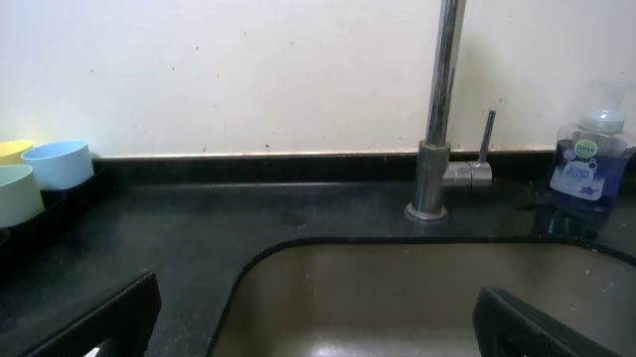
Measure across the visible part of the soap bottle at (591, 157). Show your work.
Real size: about 15.5 cm
Opposite edges: (580, 209), (609, 82)
Size in pixels = sqrt((609 - 580)^2 + (209 - 82)^2) = 130 px
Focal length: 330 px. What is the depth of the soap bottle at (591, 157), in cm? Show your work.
Depth = focal length * real size / size in pixels = 330 * 15.5 / 130 = 39.3 cm
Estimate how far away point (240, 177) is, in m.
0.50
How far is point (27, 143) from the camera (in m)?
0.49
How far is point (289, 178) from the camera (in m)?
0.50
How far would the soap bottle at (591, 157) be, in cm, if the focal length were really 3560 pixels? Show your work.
Depth = focal length * real size / size in pixels = 3560 * 15.5 / 130 = 424.5 cm
